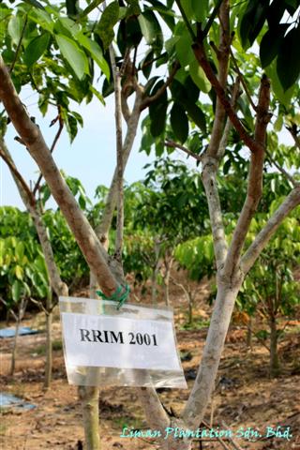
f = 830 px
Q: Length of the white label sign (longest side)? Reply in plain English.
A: Lengthwise, the white label sign comes in at around 0.27 metres.
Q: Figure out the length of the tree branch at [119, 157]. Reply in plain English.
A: End to end, the tree branch at [119, 157] spans about 0.61 metres.
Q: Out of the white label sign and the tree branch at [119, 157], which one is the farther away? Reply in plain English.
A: Of the pair the white label sign and the tree branch at [119, 157], the one farther out is the tree branch.
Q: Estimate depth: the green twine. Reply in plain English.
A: Seen from the camera, the green twine lies at a depth of 2.01 metres.
